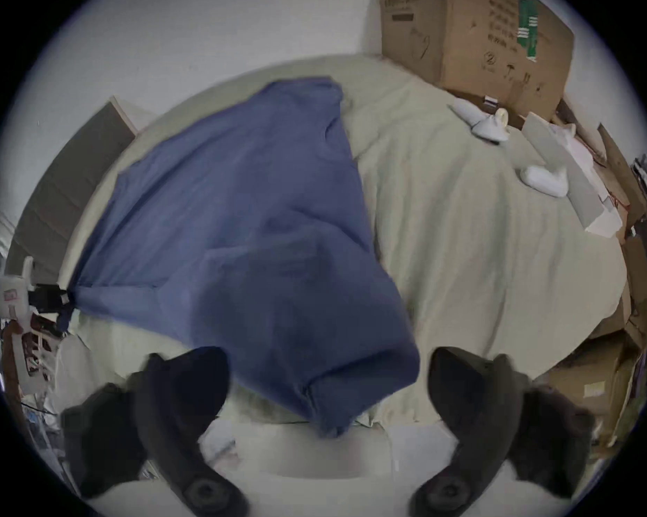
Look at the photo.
Which is further off, the surface at <438, 110> or the surface at <285, 92>?
Answer: surface at <285, 92>
the camera and the surface at <161, 276> more than 0.1 meters apart?
Answer: yes
How far is the surface at <461, 130> from the surface at <438, 110> in m? Leave out the unit.
Answer: 0.05
how far away is the surface at <461, 130> from the camera in this shot
I need it in m. Leave out the unit.
Answer: 0.19
